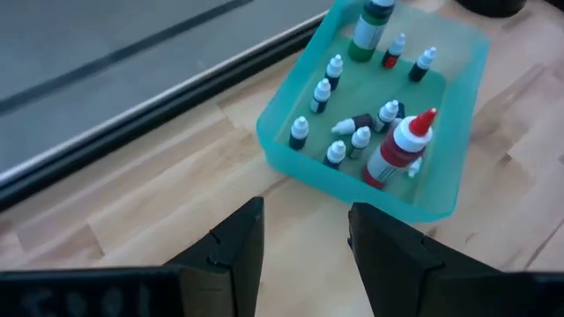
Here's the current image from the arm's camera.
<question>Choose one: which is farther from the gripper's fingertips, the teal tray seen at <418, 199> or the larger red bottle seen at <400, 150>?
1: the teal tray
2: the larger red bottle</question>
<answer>1</answer>
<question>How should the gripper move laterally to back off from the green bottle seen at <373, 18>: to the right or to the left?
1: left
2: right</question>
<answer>1</answer>
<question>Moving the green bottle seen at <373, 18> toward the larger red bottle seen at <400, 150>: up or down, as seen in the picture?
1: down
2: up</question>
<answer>1</answer>
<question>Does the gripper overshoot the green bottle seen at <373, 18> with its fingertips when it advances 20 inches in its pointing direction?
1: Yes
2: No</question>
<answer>1</answer>
